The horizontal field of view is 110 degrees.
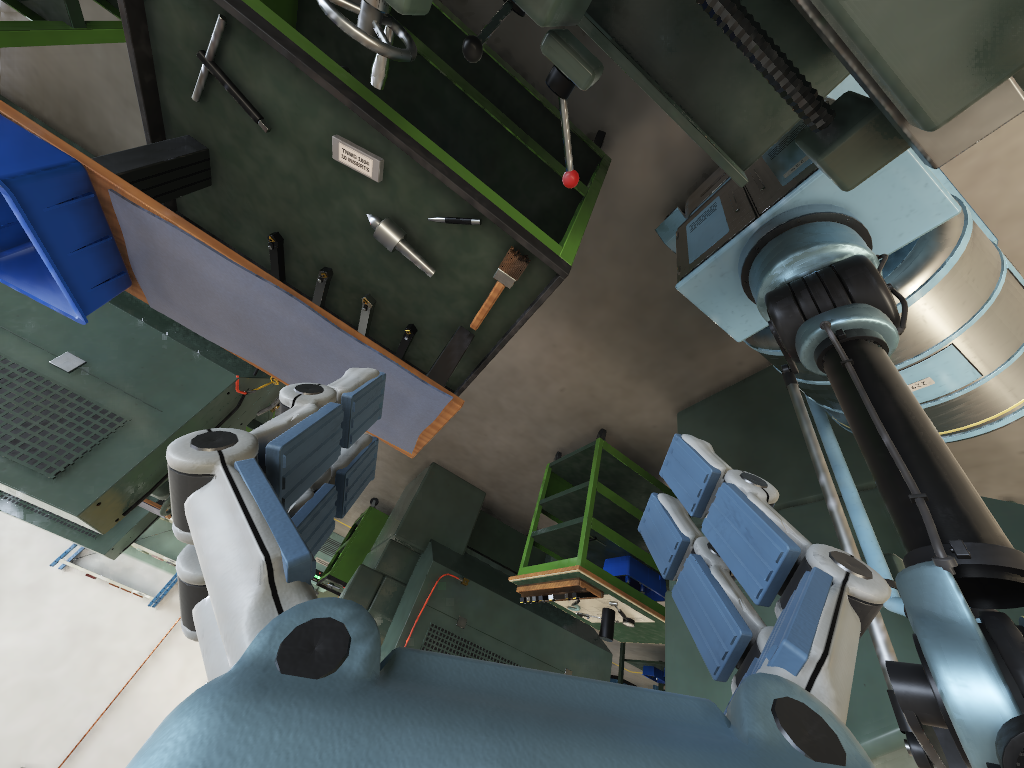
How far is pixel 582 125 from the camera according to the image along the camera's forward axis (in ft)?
3.869

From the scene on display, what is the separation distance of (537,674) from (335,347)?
2.094ft

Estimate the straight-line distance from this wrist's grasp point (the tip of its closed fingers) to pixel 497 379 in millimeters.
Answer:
1991

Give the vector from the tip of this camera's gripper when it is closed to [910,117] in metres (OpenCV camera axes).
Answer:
(0.383, -0.288, 0.204)

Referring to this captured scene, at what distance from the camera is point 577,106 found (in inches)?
45.24

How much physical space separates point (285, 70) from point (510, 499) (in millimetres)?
3003

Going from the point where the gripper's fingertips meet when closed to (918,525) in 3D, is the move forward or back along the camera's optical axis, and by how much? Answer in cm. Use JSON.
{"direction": "forward", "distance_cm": 18.9}

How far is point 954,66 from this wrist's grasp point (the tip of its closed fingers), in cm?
51.3

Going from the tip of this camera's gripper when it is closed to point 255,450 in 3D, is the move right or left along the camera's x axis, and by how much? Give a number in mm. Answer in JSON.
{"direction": "left", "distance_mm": 58}

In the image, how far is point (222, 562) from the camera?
0.057 m

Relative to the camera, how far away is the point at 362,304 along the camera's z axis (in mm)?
841

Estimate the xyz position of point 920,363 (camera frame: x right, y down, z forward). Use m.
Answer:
(0.812, -0.041, 0.718)

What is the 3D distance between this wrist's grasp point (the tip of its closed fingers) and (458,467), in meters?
2.977

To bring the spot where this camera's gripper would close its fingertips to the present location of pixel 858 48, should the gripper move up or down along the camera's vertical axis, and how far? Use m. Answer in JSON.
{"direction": "up", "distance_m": 0.332}

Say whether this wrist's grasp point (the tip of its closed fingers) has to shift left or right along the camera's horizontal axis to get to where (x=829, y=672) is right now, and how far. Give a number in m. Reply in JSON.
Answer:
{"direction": "right", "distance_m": 0.048}

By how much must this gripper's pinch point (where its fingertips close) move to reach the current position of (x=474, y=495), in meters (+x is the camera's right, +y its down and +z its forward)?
(-0.325, 0.925, 2.951)

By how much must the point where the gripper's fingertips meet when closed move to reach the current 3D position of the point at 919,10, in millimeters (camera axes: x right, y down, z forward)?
(332, -338, 152)

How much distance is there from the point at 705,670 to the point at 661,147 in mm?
1599

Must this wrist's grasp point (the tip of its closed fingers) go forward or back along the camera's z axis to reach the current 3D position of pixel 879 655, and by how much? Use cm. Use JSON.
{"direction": "forward", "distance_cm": 22.0}

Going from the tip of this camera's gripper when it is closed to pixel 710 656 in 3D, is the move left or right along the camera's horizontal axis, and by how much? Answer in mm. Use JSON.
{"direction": "right", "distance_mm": 53}
